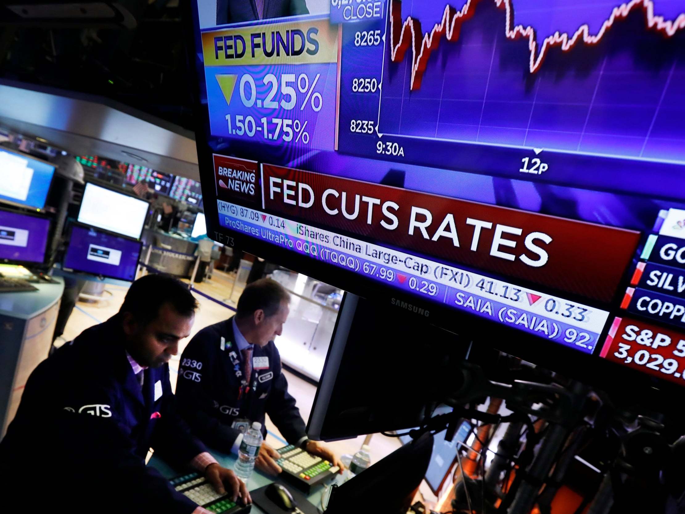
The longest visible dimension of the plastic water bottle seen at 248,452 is 0.18 m.
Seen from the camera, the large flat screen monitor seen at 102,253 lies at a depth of 3.11 m.
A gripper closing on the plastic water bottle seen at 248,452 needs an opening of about 0.06 m.
